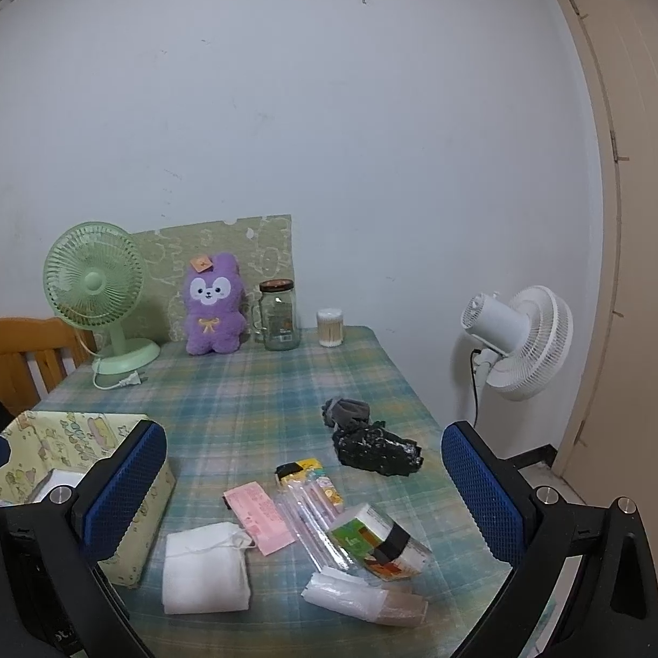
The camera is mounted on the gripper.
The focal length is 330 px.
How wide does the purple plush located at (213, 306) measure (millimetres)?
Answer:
about 131 millimetres
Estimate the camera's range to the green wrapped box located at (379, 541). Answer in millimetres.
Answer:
about 195 millimetres
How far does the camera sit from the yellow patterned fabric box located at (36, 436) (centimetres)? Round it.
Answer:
about 30 centimetres
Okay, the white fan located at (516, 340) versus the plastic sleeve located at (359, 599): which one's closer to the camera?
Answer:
the plastic sleeve
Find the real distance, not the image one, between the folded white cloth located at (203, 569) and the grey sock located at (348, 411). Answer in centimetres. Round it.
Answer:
about 26 centimetres
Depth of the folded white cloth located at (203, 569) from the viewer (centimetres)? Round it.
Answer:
about 21 centimetres
